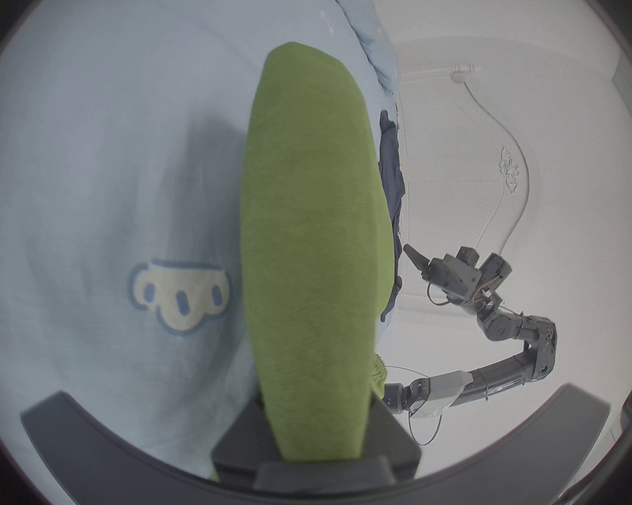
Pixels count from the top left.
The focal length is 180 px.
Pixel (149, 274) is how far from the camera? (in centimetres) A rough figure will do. About 6 cm from the camera.
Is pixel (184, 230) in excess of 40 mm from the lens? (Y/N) Y
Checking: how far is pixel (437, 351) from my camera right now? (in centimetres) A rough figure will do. The depth is 69 cm.
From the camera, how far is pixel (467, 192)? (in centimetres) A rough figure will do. I'd say 66 cm.
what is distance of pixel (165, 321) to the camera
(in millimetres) Roughly 69 mm from the viewpoint.
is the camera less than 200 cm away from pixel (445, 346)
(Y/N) Y
